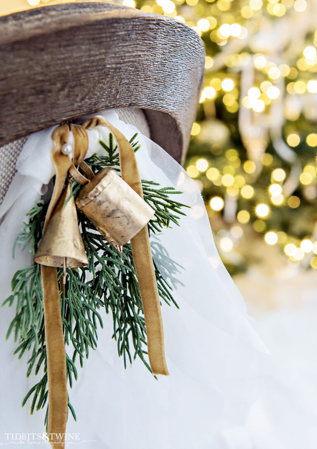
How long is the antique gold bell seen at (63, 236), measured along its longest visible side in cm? about 7.8 cm
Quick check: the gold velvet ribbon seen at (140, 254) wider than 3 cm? no
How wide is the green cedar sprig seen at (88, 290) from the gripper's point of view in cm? about 16.4 cm
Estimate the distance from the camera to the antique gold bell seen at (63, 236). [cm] about 41.1 cm
